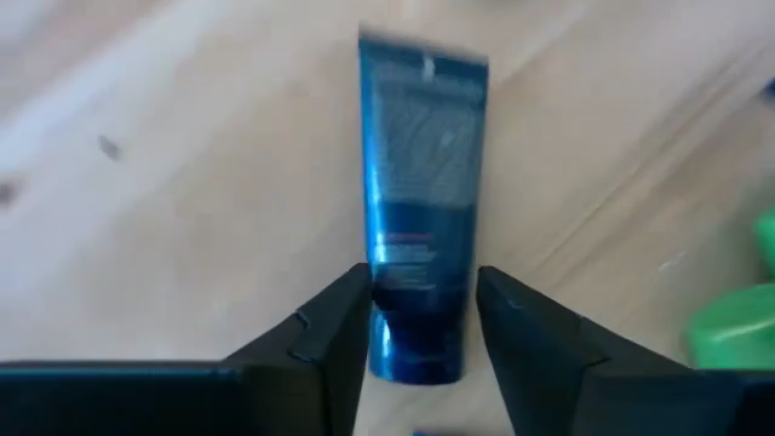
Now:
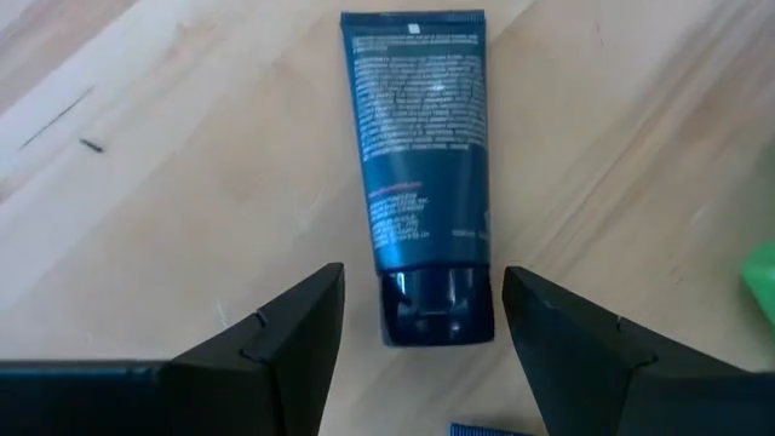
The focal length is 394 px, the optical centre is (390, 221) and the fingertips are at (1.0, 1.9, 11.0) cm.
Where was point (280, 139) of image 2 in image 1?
[288, 155]
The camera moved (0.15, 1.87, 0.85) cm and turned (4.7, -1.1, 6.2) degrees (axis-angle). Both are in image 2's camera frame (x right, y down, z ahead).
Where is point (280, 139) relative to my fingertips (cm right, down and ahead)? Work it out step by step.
Match in image 1: (288, 155)
Lens distortion: small
With the camera's turn undone = (288, 155) rotated by (-4.7, 1.1, -6.2) degrees = (292, 199)
Disparity in y = 199 - 139 = 60 px
Pixels from centre = 199 - 221 = -22 px
Depth = (focal length × move down - pixels from centre × move ahead) / disparity = (394 × 1.87 - (-22) × 0.85) / 60 = (736.78 - (-18.7)) / 60 = 755.48 / 60 = 12.6 cm
Right of the camera = (x - centre x) × depth / focal length = (280 - 390) × 12.6 / 394 = -3.5 cm
Down from the camera = (y - centre y) × depth / focal length = (139 - 221) × 12.6 / 394 = -2.6 cm
From the fingertips = (right, down, depth) - fingertips = (-3.5, -2.6, 12.6) - (1.0, 1.9, 11.0) = (-4.5, -4.5, 1.6) cm
Is that point where the fingertips would close? no
